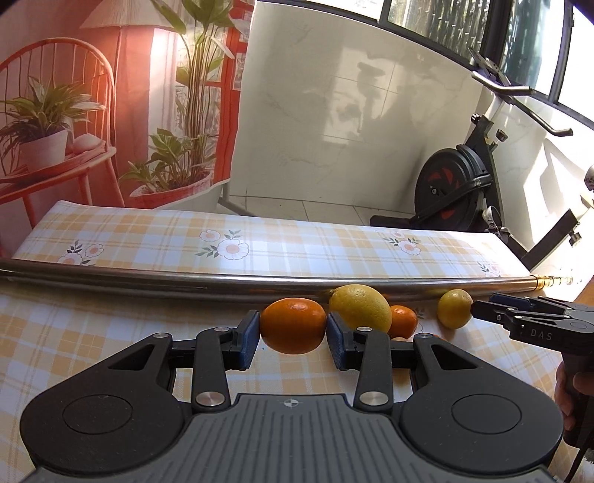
Looking at the point at [202, 228] and the point at [453, 181], the one further back is the point at [453, 181].
Of the two, the point at [201, 269] and the point at [122, 356], the one nearest the camera is the point at [122, 356].
The point at [219, 247] lies at roughly 32 centimetres from the camera.
When the point at [189, 53] and the point at [388, 259] are compared by camera distance, the farther is the point at [189, 53].
The vector from the point at [201, 269] to the point at [202, 228] has a length of 8 centimetres.
The actual distance between the point at [189, 53] and the point at [219, 247] is close to 67 centimetres.
The distance from the point at [388, 259] to the point at [122, 356] is 34 centimetres.
